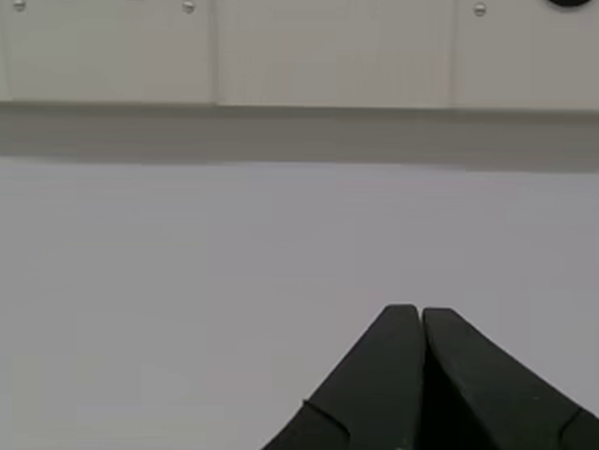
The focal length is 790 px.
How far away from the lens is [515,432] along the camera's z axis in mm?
68

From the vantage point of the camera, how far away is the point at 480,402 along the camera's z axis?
75 millimetres

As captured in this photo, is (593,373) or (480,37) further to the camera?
(593,373)

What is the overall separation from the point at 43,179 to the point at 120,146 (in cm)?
5.6

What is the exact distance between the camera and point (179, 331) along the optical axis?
54.7 centimetres

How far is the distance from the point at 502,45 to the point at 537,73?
2.5 cm

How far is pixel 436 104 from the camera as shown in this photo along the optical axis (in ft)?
1.407

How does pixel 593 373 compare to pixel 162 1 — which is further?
pixel 593 373

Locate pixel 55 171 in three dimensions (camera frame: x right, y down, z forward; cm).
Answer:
(-15.3, -3.4, 50.5)

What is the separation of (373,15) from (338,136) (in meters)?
0.091

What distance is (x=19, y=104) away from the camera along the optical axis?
0.486m

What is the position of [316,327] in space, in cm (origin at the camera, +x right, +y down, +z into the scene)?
(1.3, 7.0, 53.7)

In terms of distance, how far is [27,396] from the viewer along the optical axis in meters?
0.576

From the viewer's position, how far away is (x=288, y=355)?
21.53 inches

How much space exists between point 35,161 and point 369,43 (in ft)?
0.747

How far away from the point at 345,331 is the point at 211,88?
0.645ft

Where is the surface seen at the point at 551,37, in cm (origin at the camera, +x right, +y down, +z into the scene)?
(13.5, -10.0, 40.9)

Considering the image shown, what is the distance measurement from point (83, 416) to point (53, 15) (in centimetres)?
29.5

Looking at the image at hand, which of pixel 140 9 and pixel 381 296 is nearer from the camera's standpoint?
pixel 140 9

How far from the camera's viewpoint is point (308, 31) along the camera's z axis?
0.418m

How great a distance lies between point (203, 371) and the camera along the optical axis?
557mm
